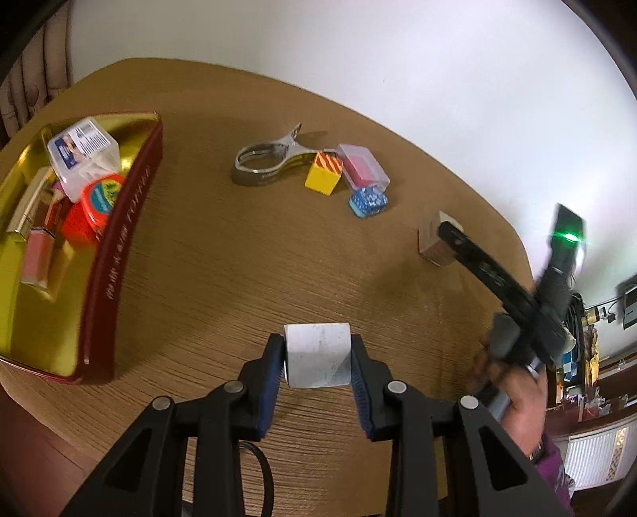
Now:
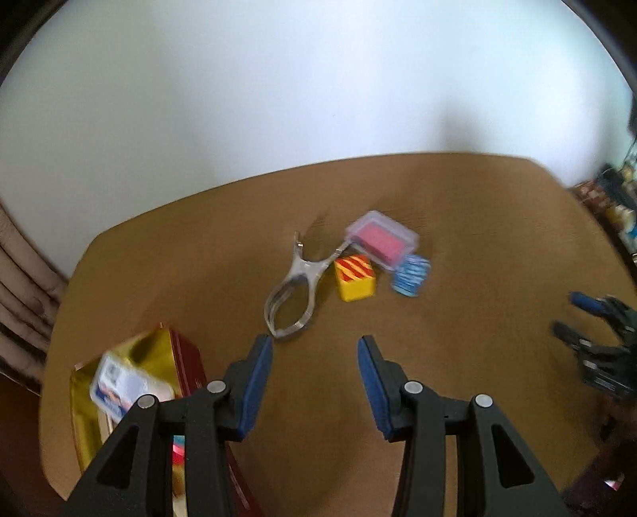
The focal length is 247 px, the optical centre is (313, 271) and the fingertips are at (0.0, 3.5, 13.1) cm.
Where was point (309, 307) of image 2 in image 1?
[276, 167]
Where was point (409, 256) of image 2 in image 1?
[374, 188]
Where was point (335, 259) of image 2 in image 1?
[318, 152]
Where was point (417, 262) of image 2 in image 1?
[379, 194]
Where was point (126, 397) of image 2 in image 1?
[83, 147]
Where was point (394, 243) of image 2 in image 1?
[368, 174]
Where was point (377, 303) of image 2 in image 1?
[329, 203]
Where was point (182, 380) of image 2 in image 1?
[136, 161]
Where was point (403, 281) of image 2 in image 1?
[360, 200]
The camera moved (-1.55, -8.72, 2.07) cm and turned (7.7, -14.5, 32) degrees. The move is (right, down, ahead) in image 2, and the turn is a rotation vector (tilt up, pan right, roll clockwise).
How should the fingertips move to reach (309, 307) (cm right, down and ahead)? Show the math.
Same point in image 1: (276, 167)
Lens distortion: small
Without the rotation = (276, 167) rotated by (-7.7, 14.5, -32) degrees = (299, 221)
Parallax in y = 221 - 307 = -86 px
Pixels from centre = 221 - 271 = -50 px
Depth = (focal length · move down - pixels from centre · move ahead) / parallax = (247 · (-8.72) - (-50) · 2.07) / (-86) = (-2153.84 - (-103.5)) / (-86) = -2050.34 / (-86) = 23.8 cm
Right of the camera = (x - centre x) · depth / focal length = (309 - 313) · 23.8 / 247 = -0.4 cm
Down from the camera = (y - centre y) · depth / focal length = (307 - 271) · 23.8 / 247 = 3.5 cm
From the fingertips = (right, down, depth) - fingertips = (-0.4, 3.5, 23.8) - (0.0, 3.5, 13.1) = (-0.4, 0.0, 10.7) cm
Between the fingers? no
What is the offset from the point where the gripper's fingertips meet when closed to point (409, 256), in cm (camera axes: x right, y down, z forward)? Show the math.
Same point in image 1: (374, 188)
Lens distortion: too large to triangulate
Estimated depth ≈ 23.6 cm
Right of the camera ≈ 9.8 cm
Down from the camera ≈ -1.5 cm
From the fingertips = (right, down, depth) - fingertips = (9.8, -1.5, 23.6) - (0.0, 3.5, 13.1) = (9.8, -5.0, 10.5) cm
Between the fingers? no
